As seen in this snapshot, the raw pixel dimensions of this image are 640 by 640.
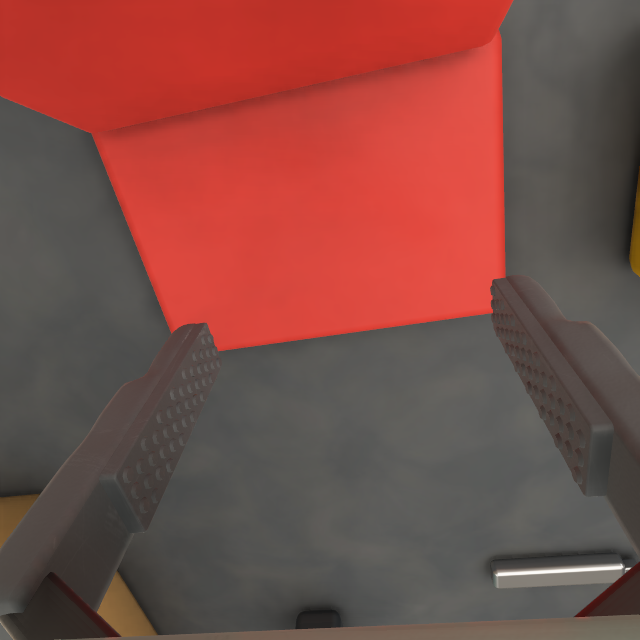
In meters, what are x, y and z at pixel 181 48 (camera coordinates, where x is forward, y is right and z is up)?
(0.106, -0.032, 0.062)

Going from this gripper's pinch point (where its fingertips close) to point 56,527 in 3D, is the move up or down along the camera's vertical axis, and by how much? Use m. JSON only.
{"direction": "down", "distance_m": 0.032}

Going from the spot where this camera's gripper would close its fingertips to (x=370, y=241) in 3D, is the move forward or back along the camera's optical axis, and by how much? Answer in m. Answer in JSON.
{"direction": "forward", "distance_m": 0.037}

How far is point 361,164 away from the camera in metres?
0.159

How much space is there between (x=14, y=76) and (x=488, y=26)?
116mm

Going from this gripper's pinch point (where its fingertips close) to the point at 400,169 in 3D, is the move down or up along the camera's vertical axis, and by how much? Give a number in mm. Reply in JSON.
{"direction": "up", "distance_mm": 53}

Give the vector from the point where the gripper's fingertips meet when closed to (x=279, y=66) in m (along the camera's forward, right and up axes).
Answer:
(-0.011, -0.019, 0.069)

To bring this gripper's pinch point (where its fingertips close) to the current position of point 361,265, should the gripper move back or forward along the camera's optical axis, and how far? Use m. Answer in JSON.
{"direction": "forward", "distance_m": 0.042}

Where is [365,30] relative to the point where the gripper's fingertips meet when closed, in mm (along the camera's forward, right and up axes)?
(-23, 3, 71)

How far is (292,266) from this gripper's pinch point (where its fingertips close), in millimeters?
52

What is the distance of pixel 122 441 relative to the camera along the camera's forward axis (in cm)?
9.3

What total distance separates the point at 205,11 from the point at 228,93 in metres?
0.044

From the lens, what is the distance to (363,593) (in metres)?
0.294

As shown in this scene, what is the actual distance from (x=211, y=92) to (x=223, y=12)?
0.041 m

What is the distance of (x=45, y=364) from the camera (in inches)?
8.83

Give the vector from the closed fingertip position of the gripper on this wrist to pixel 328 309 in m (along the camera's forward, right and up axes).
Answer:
(0.052, -0.005, 0.006)

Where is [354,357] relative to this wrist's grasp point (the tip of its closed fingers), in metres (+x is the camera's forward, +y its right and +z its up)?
(0.076, 0.008, -0.016)

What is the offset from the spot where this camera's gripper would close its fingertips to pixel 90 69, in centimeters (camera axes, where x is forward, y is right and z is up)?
(-2.6, -6.2, 6.0)

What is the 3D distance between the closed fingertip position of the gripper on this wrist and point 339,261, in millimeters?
48

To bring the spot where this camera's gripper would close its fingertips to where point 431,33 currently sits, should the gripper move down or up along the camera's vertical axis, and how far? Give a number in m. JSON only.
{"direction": "up", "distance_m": 0.075}
